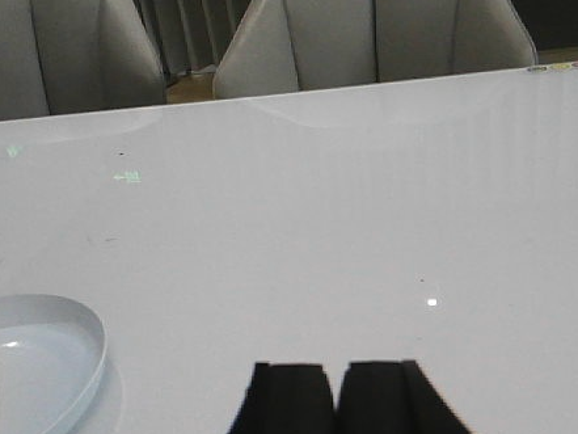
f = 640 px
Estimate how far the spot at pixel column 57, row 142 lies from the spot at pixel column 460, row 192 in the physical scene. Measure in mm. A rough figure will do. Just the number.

530

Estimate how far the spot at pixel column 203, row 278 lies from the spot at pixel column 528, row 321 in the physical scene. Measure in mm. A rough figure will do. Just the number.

237

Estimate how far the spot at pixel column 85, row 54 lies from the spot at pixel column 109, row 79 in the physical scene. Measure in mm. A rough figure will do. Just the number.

69

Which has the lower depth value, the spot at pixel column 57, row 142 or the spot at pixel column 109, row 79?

spot at pixel column 57, row 142

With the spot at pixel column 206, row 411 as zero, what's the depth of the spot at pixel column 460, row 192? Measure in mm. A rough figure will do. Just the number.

196

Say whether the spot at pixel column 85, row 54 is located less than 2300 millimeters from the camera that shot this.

yes

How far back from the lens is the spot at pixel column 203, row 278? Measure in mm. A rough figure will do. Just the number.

494

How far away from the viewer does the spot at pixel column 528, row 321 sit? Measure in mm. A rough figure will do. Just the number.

393

